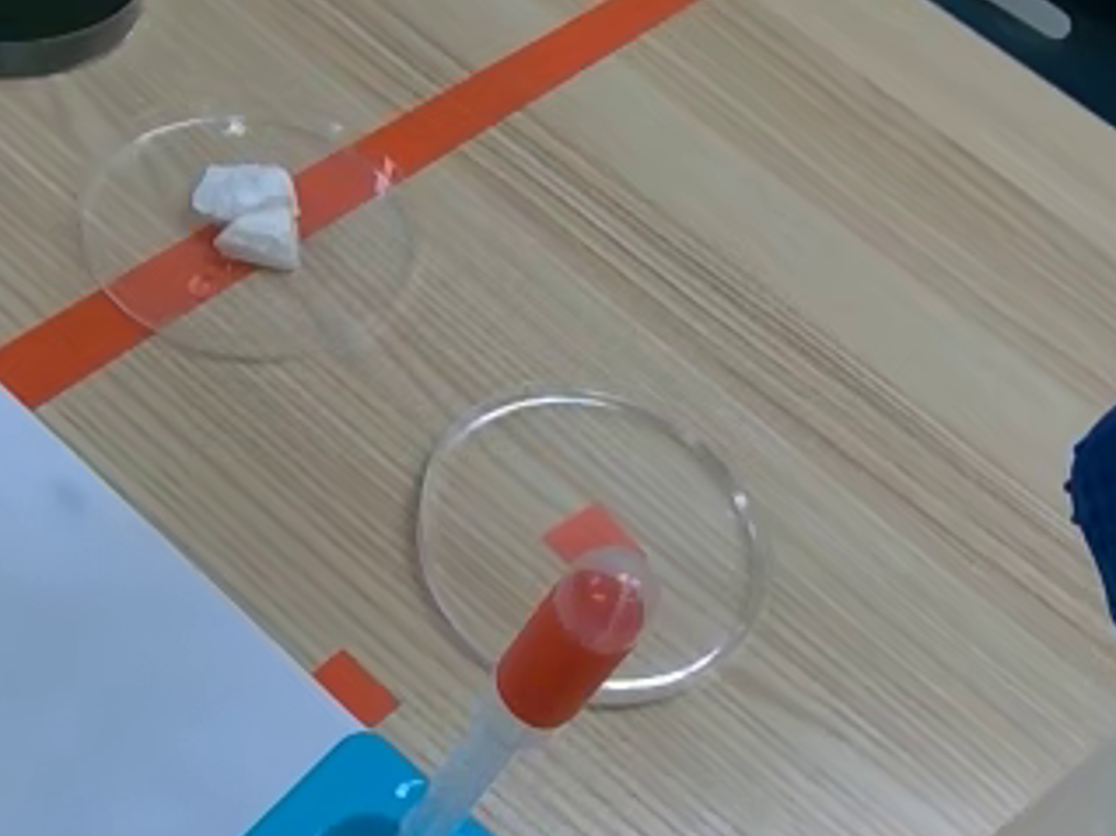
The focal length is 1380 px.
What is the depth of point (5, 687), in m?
0.285
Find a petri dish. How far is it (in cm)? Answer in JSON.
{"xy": [540, 477], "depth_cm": 36.2}
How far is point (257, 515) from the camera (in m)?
0.329
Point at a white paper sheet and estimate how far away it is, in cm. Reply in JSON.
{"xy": [103, 722], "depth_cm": 28.7}
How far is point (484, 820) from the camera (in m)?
0.301
